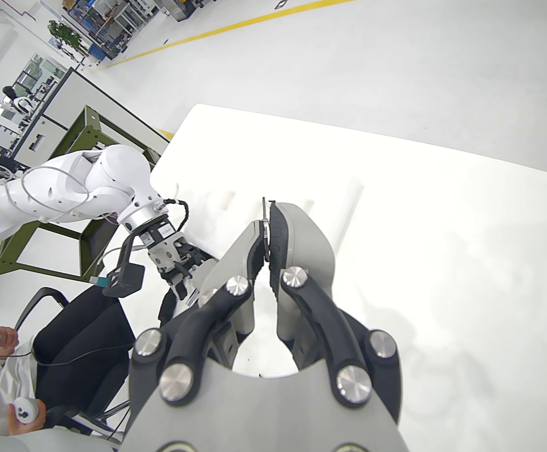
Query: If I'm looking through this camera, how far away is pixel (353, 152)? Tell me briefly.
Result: Maybe 37.6 centimetres.
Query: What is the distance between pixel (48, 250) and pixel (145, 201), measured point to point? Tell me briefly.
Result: They're about 349.4 centimetres apart.
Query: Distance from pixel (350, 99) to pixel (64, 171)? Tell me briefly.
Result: Best guess: 127.7 centimetres.
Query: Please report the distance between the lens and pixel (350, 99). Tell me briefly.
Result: About 121.7 centimetres.
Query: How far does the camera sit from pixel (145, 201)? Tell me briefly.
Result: Estimated at 37.3 centimetres.
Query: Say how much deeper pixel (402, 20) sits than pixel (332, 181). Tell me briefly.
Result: 87.1 centimetres behind.
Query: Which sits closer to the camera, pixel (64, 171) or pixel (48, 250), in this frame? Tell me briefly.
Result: Pixel (64, 171) is nearer.
